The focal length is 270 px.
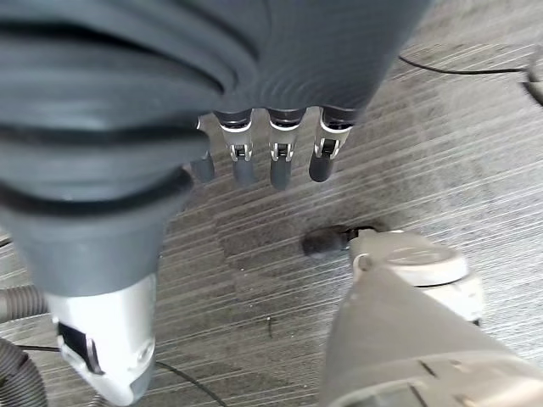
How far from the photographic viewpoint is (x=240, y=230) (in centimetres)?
63.2

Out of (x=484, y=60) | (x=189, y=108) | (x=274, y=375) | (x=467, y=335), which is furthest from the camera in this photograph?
(x=274, y=375)

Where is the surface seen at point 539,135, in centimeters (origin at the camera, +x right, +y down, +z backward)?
(54.6, -15.9, -50.9)

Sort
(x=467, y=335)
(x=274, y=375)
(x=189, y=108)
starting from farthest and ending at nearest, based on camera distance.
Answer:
(x=274, y=375) → (x=467, y=335) → (x=189, y=108)

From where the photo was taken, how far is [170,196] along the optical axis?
64mm

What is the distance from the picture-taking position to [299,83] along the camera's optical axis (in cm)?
8.0

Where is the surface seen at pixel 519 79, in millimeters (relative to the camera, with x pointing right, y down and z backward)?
(505, -267, -506)

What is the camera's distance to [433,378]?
0.376 ft

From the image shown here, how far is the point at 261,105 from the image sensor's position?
93mm

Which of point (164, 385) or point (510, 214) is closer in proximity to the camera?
point (510, 214)

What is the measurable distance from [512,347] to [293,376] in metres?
0.478

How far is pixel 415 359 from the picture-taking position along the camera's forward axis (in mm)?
130

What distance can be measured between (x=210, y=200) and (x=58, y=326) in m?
0.580

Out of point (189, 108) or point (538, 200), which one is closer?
point (189, 108)

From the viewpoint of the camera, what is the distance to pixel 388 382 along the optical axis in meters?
0.121

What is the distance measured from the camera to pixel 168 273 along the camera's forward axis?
0.679 meters

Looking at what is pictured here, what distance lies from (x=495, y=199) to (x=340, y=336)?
557 mm

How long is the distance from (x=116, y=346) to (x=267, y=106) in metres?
0.086

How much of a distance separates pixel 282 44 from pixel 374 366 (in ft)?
0.479

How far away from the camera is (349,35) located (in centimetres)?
6.3

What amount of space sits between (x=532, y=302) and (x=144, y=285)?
775 millimetres

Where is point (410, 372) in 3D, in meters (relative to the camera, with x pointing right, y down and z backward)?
(0.069, 0.071, -0.122)

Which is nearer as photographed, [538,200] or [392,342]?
[392,342]
